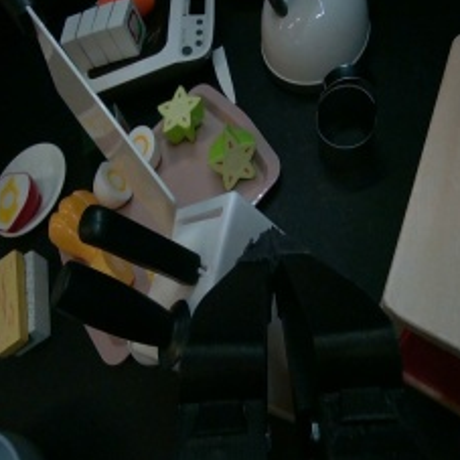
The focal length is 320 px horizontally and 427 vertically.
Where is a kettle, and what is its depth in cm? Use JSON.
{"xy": [315, 17], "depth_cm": 30.3}
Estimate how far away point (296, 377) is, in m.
0.109
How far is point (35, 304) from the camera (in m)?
0.303
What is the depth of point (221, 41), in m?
0.400
